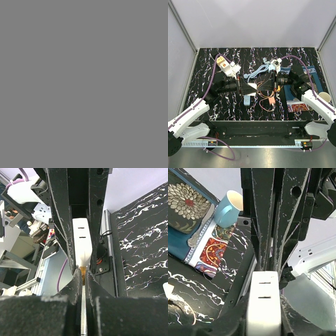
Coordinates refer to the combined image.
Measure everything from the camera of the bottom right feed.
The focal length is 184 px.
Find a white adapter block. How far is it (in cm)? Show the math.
Location: (263, 314)
Edges: (246, 327), (280, 328)
Span in pixels = √((280 − 246)² + (328 − 327)²) = 34 px
Real span ≈ 1.7 cm
Depth = focal length × real span ÷ span in pixels = 184 × 1.7 ÷ 34 = 9.2 cm
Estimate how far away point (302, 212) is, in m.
0.181
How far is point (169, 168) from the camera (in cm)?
54.9
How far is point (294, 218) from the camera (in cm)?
18.0
